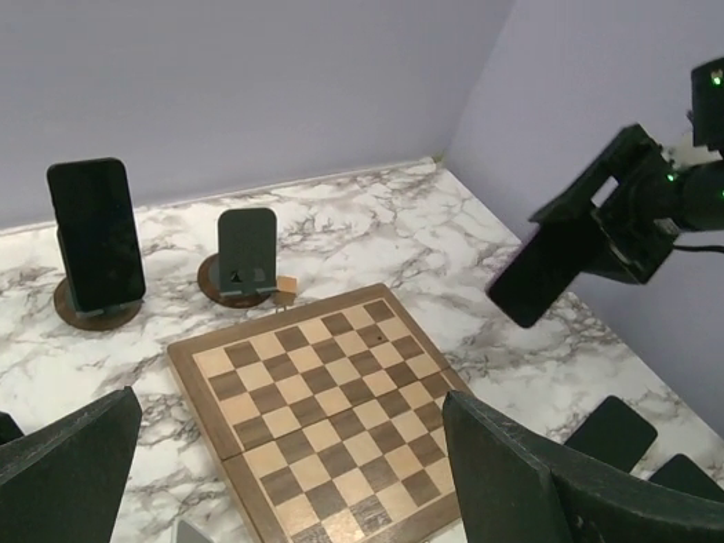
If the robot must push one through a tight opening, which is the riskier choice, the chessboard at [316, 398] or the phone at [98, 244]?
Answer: The chessboard.
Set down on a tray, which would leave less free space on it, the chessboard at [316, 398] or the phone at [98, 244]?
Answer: The chessboard.
